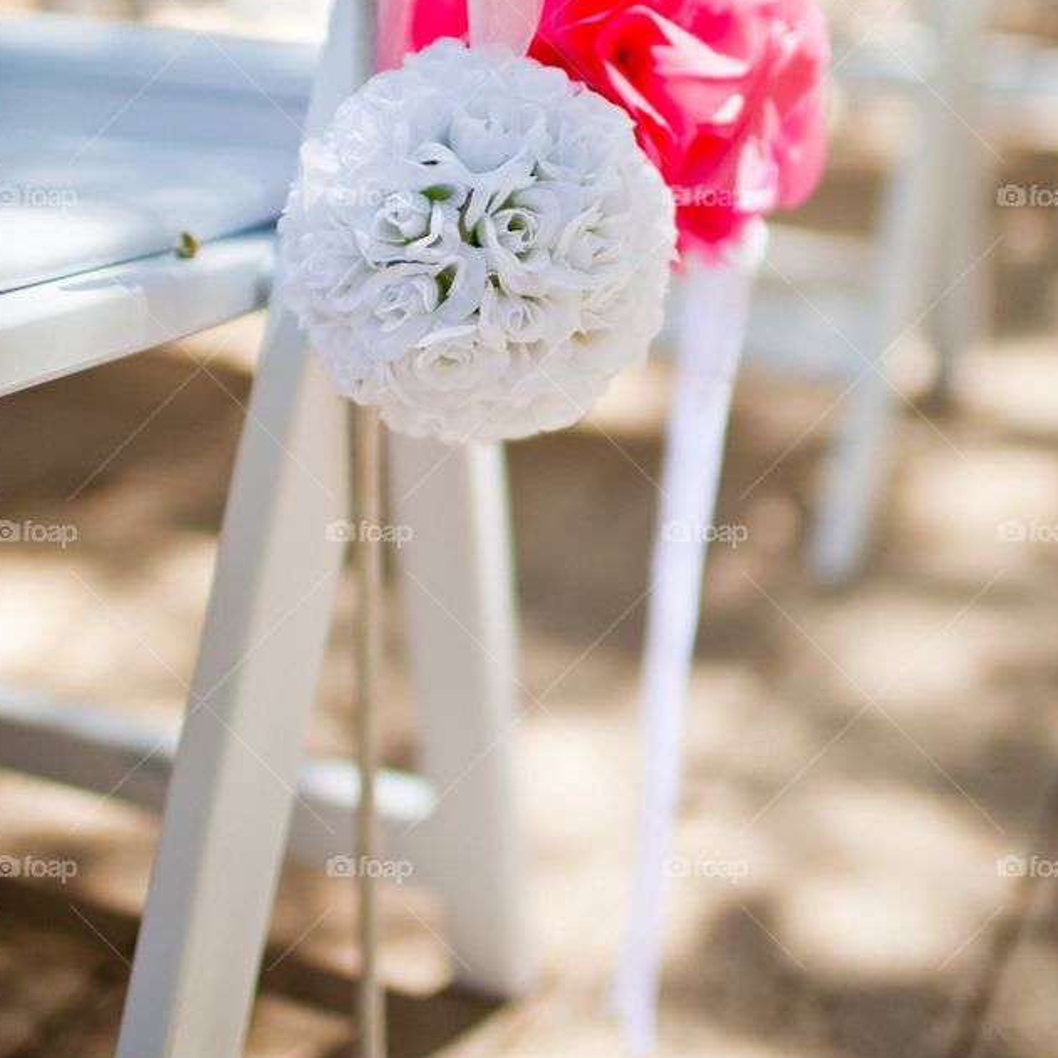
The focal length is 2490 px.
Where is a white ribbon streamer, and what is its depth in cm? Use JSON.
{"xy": [678, 596], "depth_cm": 110.0}
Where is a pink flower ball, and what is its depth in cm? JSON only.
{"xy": [686, 49], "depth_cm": 86.6}
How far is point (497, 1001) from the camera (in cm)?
124.3
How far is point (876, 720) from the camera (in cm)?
152.2
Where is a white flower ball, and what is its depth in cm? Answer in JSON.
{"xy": [478, 247], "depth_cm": 79.2}
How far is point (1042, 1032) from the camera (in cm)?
122.0
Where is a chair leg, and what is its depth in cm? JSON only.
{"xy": [466, 694], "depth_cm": 117.1}
